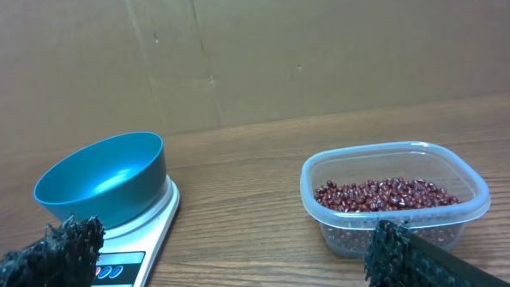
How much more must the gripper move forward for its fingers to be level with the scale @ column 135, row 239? Around 7.2 inches
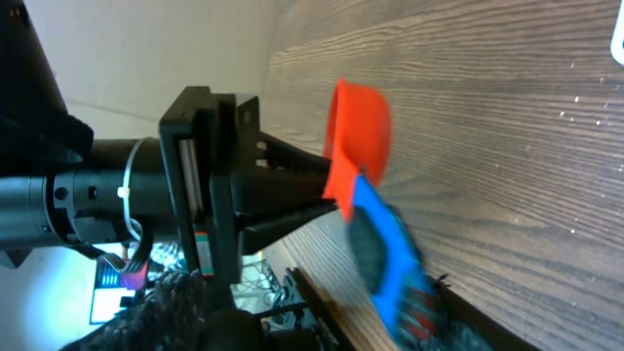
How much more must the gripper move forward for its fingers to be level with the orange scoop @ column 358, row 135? Around 2.9 inches
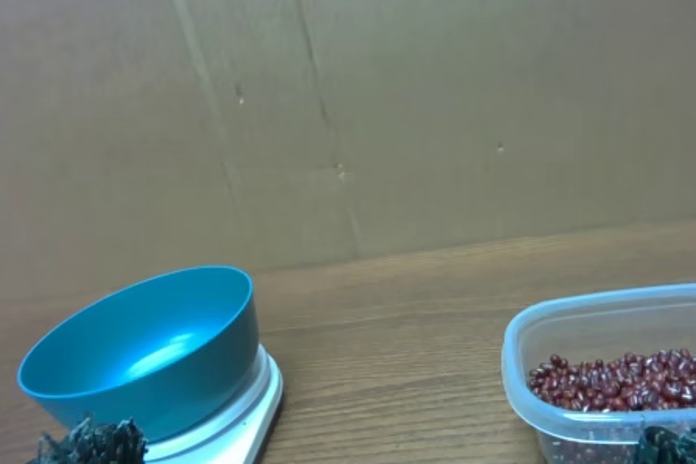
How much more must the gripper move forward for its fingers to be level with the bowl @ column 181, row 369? Around 7.4 inches
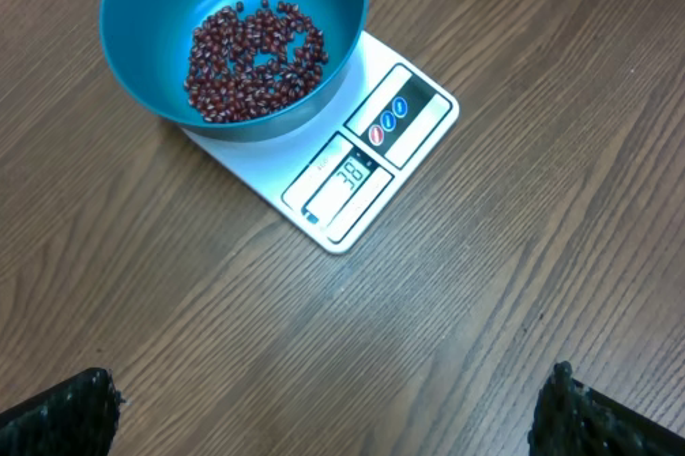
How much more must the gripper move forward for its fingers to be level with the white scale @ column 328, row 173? Around 9.6 inches
